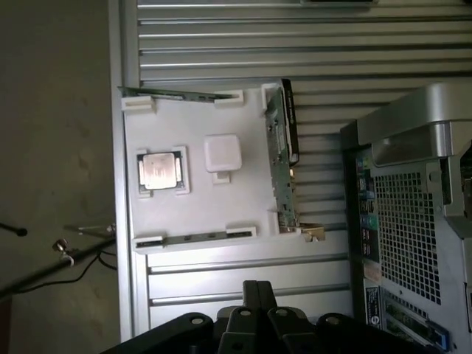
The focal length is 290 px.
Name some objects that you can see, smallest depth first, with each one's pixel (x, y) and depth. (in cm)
white square box: [223, 153], 22.3 cm
silver computer case: [420, 143], 24.5 cm
computer processor chip: [160, 170], 34.9 cm

